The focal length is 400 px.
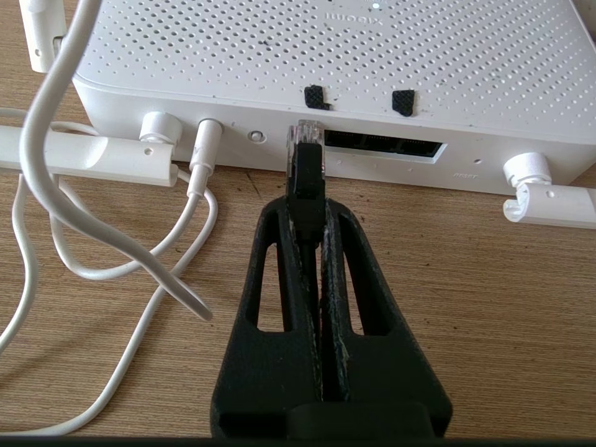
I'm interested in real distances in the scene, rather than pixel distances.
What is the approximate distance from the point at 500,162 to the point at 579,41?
0.068 meters

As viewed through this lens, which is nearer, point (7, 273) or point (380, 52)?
point (7, 273)

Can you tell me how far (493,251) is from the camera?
16.2cm

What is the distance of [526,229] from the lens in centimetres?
16.9

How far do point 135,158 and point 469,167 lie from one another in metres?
0.125

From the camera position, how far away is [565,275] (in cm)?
16.0

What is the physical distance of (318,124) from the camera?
14.3 cm

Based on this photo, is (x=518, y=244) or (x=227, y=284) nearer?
(x=227, y=284)

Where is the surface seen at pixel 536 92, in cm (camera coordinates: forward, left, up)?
(15.6, -8.8, 4.9)

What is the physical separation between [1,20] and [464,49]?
0.722 feet

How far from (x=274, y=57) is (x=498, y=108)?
0.274 feet

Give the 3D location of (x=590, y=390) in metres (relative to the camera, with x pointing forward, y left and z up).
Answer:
(0.139, -0.097, -0.056)

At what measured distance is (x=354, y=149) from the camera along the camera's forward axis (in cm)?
15.7

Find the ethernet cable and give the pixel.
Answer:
[305,179]

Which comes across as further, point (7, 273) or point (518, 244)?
point (518, 244)

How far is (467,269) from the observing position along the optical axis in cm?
15.6

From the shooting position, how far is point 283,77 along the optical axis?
0.476ft

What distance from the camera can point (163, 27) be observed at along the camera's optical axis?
0.488 feet
